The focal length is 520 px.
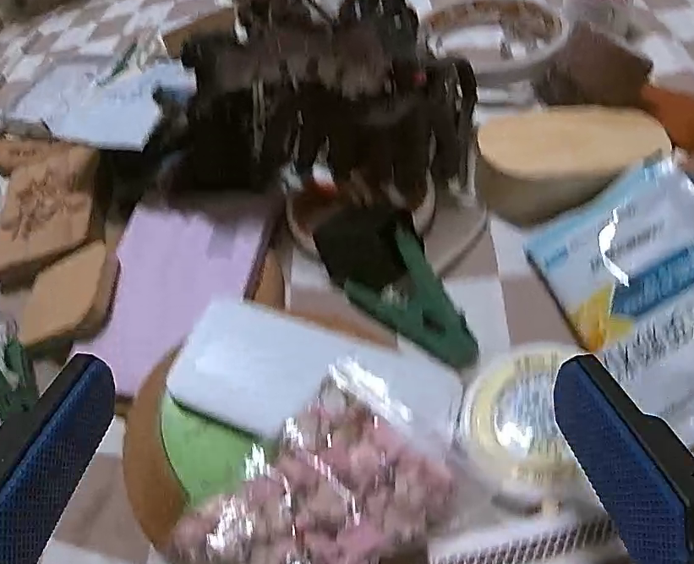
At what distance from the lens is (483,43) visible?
10.55 inches

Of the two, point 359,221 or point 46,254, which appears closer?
point 359,221

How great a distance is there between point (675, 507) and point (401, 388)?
94mm

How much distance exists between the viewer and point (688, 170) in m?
0.163

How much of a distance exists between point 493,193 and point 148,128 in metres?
0.143

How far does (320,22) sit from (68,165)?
0.550 feet

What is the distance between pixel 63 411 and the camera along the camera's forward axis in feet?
0.291

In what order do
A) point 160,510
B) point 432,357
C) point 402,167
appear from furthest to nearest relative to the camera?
point 402,167, point 432,357, point 160,510

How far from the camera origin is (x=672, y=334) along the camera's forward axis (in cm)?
14.7

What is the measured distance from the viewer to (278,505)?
0.407ft

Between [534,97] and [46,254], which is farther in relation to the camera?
[534,97]

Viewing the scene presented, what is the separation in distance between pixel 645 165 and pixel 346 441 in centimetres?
14.6

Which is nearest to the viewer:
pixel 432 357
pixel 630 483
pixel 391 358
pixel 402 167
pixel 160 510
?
pixel 630 483

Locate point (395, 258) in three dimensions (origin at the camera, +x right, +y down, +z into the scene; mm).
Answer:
(17, -8, 179)

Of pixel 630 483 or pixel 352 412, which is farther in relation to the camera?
pixel 352 412

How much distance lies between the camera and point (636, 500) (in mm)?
76

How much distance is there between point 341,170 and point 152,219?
84mm

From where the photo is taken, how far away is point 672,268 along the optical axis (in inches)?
6.07

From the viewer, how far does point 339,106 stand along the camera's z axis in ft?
0.588

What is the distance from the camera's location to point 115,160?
0.229 m

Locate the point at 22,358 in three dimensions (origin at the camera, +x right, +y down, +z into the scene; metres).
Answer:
(-0.132, 0.036, 0.184)

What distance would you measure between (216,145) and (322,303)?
0.080 meters

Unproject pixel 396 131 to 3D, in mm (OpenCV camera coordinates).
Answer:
(18, -54, 183)
